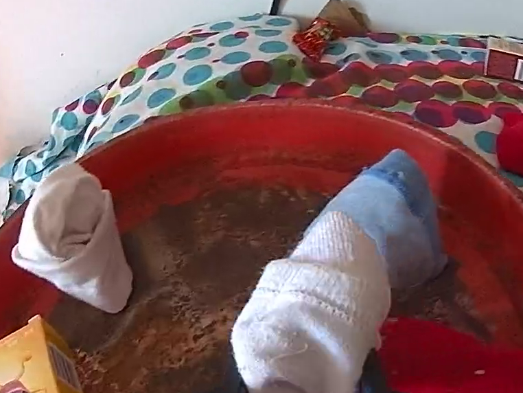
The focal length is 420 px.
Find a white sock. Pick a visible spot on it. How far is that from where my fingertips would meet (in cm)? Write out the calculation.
Where the fingertips would meet: pixel (302, 356), depth ≈ 13.1 cm
White sock: pixel (303, 337), depth ≈ 10.3 cm
Ahead = object depth - fingertip depth = 10.3 - 13.1 = -2.8 cm
Right of the fingertips ≈ 0.0 cm
Down from the fingertips ≈ -1.2 cm
Straight-line distance = √(ahead² + right² + down²) = √((-2.8)² + 0.0² + (-1.2)²) = 3.0 cm
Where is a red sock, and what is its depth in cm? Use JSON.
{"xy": [475, 389], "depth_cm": 11.8}
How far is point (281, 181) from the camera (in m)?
0.258
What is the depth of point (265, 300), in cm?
11.4
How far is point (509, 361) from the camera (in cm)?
11.9
